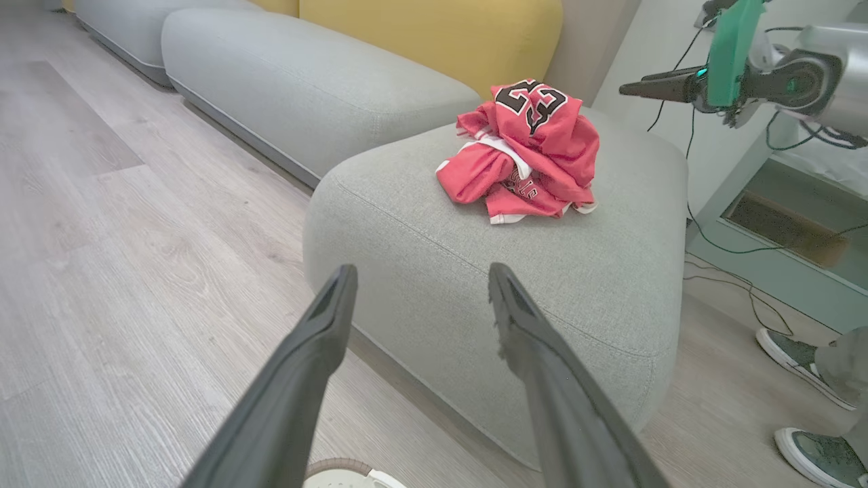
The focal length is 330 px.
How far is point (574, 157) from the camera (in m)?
0.44
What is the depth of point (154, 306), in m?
0.62
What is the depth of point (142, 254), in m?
0.71
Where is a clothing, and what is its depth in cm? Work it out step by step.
Location: (525, 152)
Edges: (449, 157), (599, 142)
Apparent size = sqrt((599 - 449)^2 + (157 - 142)^2) = 151 px
Physical size: about 19.7 cm
Depth = focal length * physical size / apparent size = 330 * 19.7 / 151 = 43.1 cm
